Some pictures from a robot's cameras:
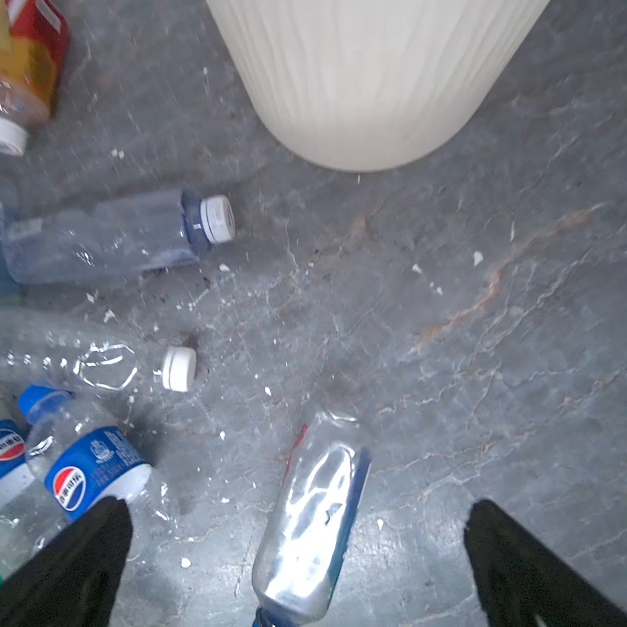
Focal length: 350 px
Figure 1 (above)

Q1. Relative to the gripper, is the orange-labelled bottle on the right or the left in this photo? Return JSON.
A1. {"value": "left"}

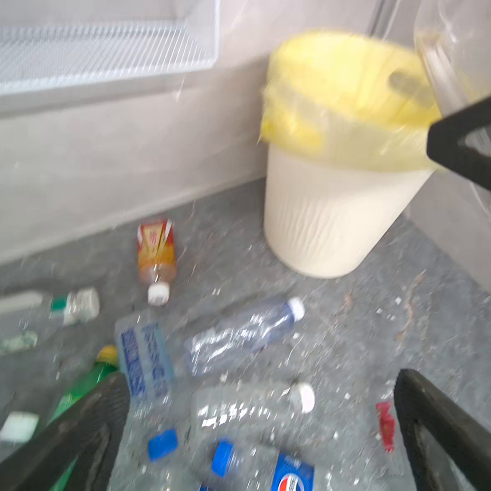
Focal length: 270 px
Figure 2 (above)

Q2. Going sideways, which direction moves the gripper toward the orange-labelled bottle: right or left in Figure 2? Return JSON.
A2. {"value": "left"}

